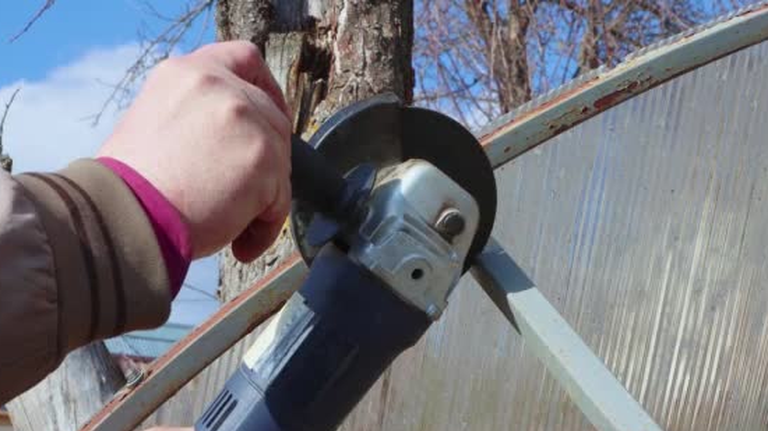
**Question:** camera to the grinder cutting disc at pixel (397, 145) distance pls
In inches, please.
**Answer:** Its depth is about 41.0 inches.

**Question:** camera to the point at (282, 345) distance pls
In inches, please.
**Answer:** Its depth is about 37.5 inches.

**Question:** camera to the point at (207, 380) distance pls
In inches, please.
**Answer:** Its depth is about 52.3 inches.

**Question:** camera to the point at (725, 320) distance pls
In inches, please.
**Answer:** Its depth is about 54.0 inches.

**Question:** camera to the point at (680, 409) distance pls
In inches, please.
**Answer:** Its depth is about 53.7 inches.

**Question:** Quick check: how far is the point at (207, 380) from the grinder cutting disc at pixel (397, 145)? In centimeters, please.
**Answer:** Estimated: 38.1 centimeters.

